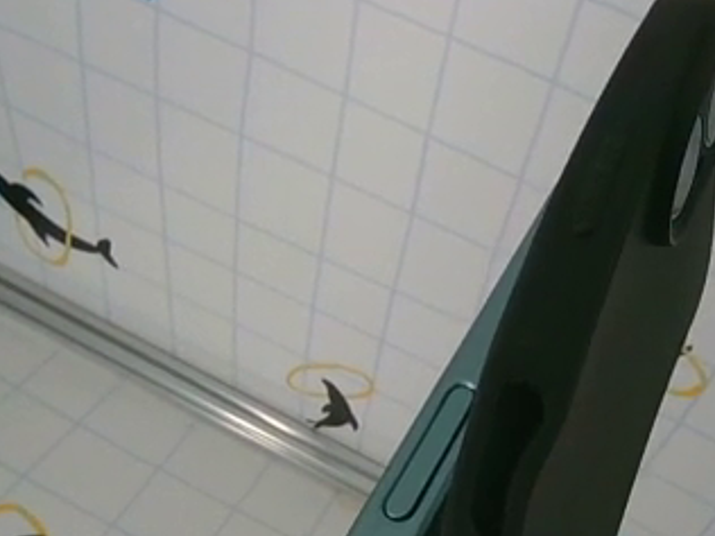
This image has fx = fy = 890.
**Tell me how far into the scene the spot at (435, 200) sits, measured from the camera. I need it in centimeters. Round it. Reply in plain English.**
It's roughly 66 cm from the lens.

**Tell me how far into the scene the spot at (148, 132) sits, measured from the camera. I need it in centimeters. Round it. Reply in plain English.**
It's roughly 77 cm from the lens.

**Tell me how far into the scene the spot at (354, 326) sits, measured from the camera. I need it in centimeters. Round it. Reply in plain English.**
It's roughly 79 cm from the lens.

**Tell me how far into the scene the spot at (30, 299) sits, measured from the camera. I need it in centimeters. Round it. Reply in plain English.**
It's roughly 101 cm from the lens.

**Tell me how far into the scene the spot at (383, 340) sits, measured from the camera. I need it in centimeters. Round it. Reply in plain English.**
It's roughly 79 cm from the lens.

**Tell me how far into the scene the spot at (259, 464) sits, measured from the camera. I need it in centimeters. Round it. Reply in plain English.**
It's roughly 92 cm from the lens.

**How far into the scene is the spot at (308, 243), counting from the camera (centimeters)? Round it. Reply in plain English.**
It's 76 cm away.

